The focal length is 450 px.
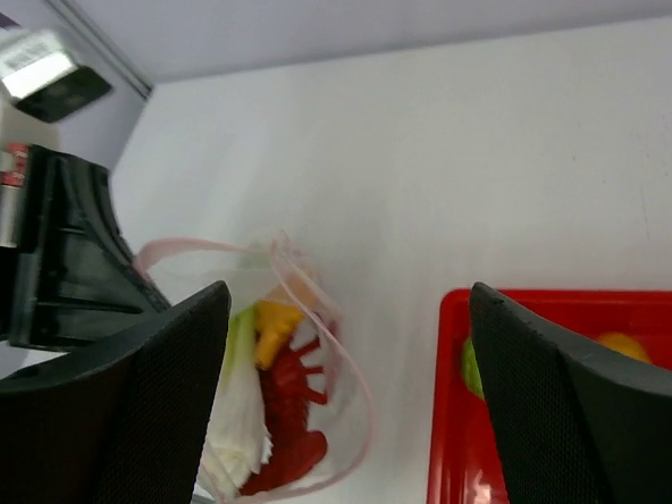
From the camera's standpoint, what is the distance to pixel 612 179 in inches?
20.60

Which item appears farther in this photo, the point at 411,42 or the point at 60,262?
the point at 411,42

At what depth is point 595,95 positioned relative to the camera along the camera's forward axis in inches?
22.91

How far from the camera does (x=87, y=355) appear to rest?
0.286ft

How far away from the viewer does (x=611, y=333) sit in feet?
1.39

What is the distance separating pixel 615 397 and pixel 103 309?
24.6 centimetres

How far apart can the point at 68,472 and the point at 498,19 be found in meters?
0.74

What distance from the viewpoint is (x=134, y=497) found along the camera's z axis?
3.47 inches

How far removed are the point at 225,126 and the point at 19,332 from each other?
0.66 meters

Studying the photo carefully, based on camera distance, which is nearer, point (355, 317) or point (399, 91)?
point (355, 317)

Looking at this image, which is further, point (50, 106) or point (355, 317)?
point (355, 317)

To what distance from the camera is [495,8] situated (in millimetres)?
630

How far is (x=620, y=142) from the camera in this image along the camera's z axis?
0.54 metres

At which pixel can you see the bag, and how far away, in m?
(355,443), 0.488 m

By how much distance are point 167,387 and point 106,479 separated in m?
0.03

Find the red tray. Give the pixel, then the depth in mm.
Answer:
(594, 309), 411 mm

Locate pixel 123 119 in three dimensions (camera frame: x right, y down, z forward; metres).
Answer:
(-0.435, -0.270, 0.921)

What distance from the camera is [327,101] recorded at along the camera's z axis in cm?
76.1

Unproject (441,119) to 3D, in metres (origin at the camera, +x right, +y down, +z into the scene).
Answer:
(0.156, -0.196, 0.656)
